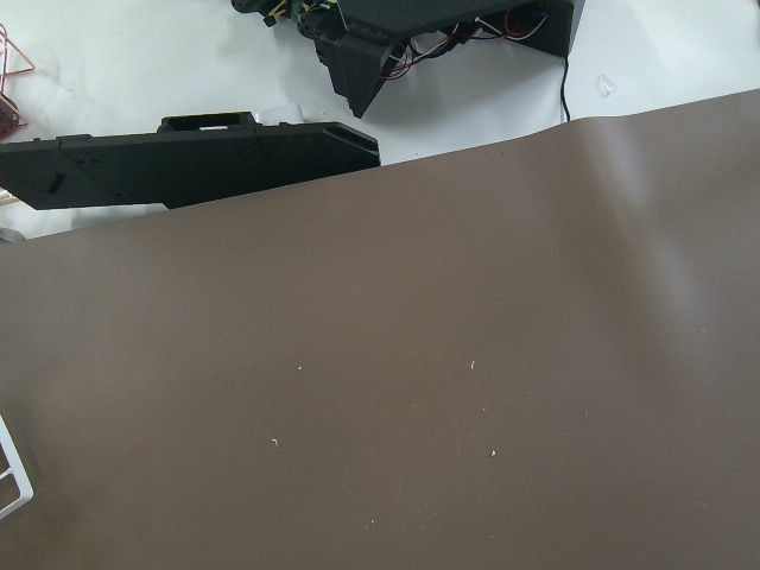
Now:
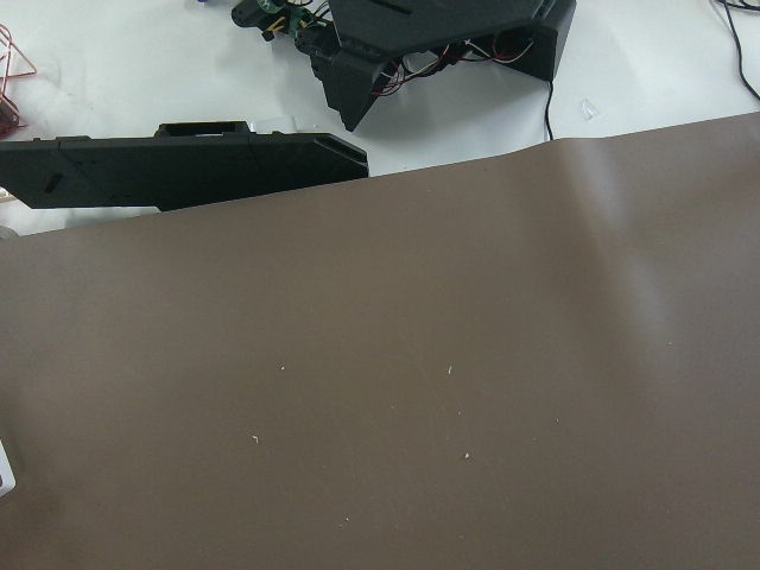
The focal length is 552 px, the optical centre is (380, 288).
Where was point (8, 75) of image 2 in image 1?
[6, 72]
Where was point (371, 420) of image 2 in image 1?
[392, 420]
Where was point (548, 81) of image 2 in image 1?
[562, 57]
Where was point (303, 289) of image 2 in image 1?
[317, 285]
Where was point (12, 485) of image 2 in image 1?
[30, 495]
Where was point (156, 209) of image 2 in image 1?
[163, 207]
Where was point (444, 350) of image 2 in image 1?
[466, 345]
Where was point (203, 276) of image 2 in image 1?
[214, 275]
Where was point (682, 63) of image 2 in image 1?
[703, 33]
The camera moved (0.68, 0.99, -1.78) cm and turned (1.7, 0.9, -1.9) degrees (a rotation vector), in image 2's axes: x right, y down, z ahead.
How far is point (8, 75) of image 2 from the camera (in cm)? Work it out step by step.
In image 1: (6, 72)
Lens distortion: small
Corrected for the turn = (6, 72) rotated by (-1.7, -0.9, 1.9) degrees = (5, 76)
Shift in x = 5 - 8 = -3 px, too small to triangulate
Estimated depth ≈ 76.0 cm
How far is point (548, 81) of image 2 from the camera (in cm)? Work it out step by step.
In image 1: (562, 57)
Lens distortion: small
Corrected for the turn = (562, 57) rotated by (-1.7, -0.9, 1.9) degrees = (558, 83)
Shift in x = 558 - 548 = 10 px
Pixels from centre = 558 - 380 = 178 px
Depth = (focal length * move right - pixels from centre * move ahead) / shift = (552 * 0.68 - 178 * (-1.78)) / 10 = (375.36 - (-316.84)) / 10 = 692.2 / 10 = 69.2 cm
